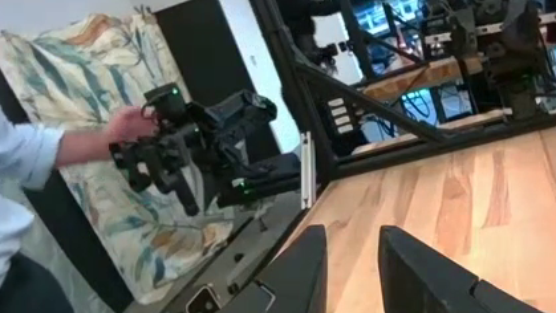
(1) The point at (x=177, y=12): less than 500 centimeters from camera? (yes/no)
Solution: yes
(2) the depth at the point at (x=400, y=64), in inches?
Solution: That's 72.4 inches.
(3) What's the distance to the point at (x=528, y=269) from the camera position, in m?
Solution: Maybe 0.364 meters.
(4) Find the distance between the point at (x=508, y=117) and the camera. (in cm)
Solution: The camera is 68.4 centimeters from the point at (x=508, y=117).
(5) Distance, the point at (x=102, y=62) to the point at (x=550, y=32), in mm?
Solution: They're about 2762 millimeters apart.
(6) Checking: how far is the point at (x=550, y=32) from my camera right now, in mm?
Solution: That's 487 millimeters.
